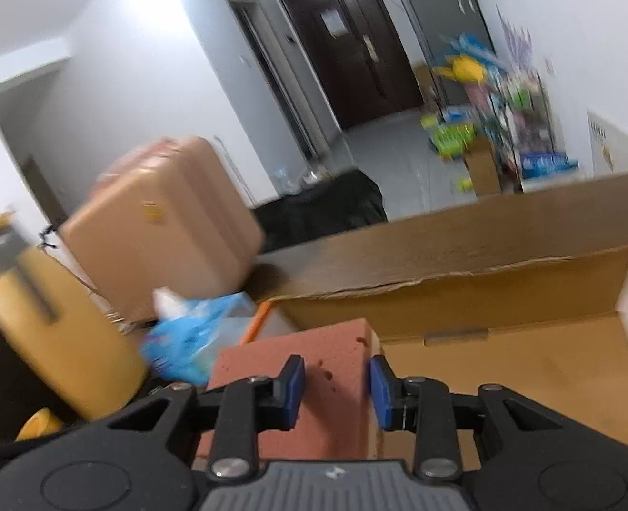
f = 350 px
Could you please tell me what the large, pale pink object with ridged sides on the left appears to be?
A hard-shell suitcase

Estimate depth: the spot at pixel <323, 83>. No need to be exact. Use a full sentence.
The range from the camera to the spot at pixel <323, 83> is 14ft.

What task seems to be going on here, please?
The gripper seems to be picking up or placing a reddish-pink block-shaped item at an open cardboard box.

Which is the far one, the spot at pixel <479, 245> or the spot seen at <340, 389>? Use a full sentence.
Comparing how far the spot at pixel <479, 245> and the spot seen at <340, 389> are from the camera, the farther is the spot at pixel <479, 245>.

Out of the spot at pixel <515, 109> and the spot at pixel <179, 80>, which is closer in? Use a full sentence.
Measured from the camera, the closer of the spot at pixel <515, 109> and the spot at pixel <179, 80> is the spot at pixel <515, 109>.

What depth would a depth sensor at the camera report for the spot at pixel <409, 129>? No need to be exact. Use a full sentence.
Seen from the camera, the spot at pixel <409, 129> lies at a depth of 12ft.

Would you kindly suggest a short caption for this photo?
Robot gripper at a cardboard box indoors

